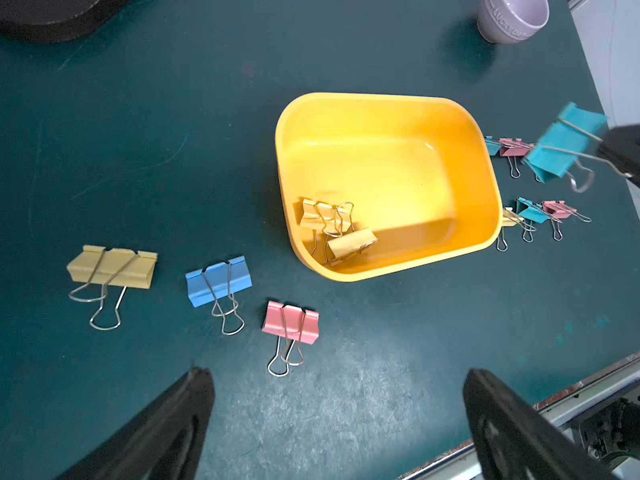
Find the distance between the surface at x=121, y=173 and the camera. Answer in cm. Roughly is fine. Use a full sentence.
The surface at x=121, y=173 appears at a camera distance of 25 cm.

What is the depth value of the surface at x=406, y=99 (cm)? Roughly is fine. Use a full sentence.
Seen from the camera, the surface at x=406, y=99 lies at a depth of 27 cm.

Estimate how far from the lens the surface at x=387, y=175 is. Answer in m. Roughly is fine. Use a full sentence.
Along the camera's viewing axis, the surface at x=387, y=175 is 0.32 m out.

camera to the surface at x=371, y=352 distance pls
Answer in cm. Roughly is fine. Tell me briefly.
The surface at x=371, y=352 sits 28 cm from the camera.

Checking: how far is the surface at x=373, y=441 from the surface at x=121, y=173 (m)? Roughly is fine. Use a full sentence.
The segment joining the surface at x=373, y=441 and the surface at x=121, y=173 has a length of 0.33 m.

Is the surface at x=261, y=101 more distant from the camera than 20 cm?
yes

